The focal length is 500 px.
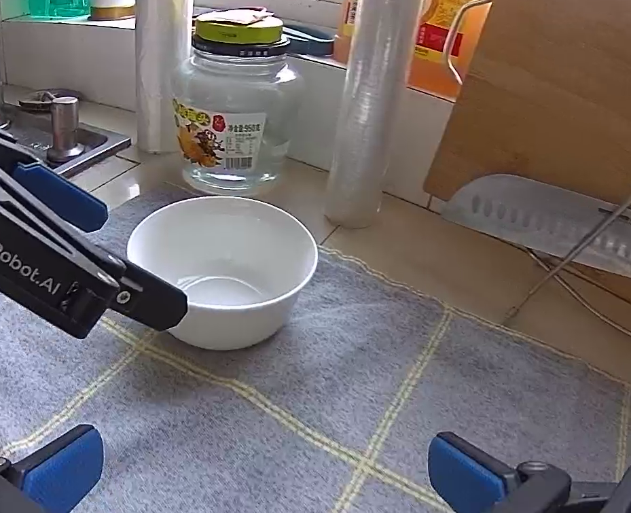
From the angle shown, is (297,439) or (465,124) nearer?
(297,439)

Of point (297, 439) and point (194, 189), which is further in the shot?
point (194, 189)

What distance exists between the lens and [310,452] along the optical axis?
24.2cm

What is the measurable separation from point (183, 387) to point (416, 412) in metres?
0.13

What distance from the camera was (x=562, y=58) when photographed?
0.32 metres

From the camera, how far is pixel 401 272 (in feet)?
1.25

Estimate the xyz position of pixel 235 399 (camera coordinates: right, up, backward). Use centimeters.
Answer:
(-4.2, -7.5, -25.6)

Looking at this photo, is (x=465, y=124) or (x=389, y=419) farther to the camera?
(x=465, y=124)

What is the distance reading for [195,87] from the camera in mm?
385

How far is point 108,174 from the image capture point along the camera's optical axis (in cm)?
44.0

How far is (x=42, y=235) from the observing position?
13.3cm

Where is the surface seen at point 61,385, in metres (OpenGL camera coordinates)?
(-0.139, -0.069, -0.246)

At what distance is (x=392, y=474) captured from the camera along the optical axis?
0.780 ft

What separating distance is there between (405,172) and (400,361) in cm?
21.5

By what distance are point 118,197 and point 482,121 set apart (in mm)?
300

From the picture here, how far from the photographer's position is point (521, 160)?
0.34m

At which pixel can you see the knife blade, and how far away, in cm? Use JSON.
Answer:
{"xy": [550, 231], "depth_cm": 33.2}

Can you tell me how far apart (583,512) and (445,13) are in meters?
0.40
